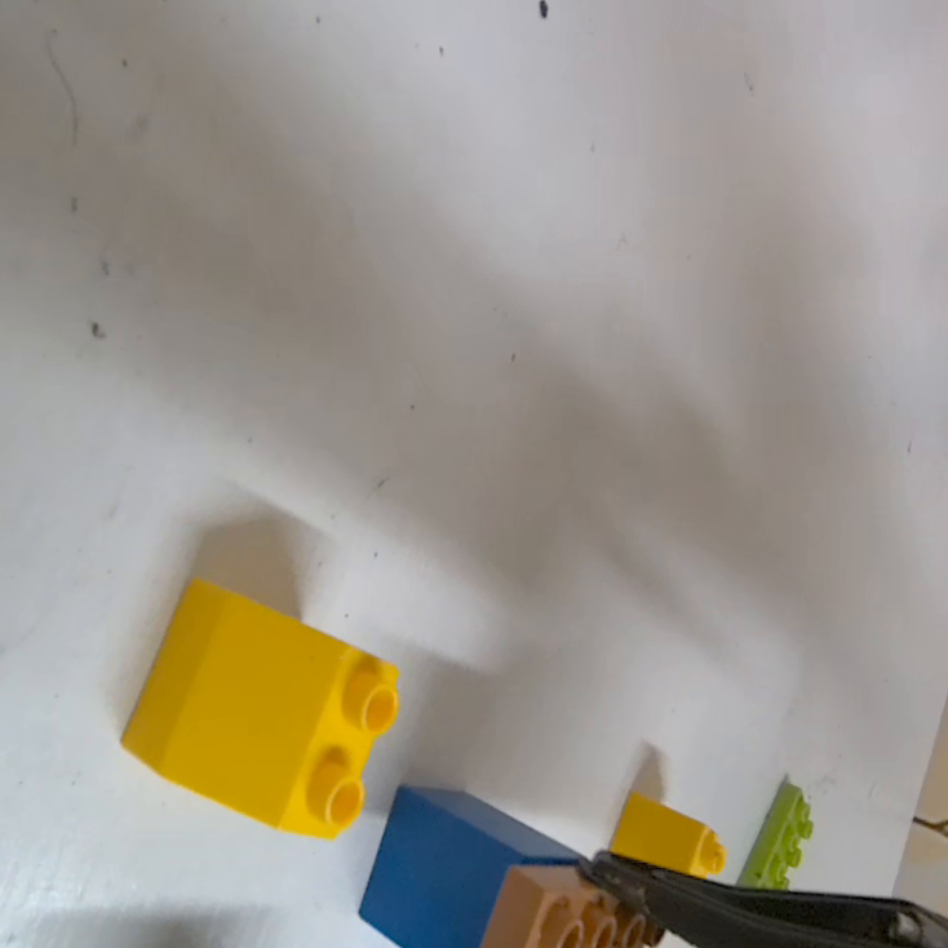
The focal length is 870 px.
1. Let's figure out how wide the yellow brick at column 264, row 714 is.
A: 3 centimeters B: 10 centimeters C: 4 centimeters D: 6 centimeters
C
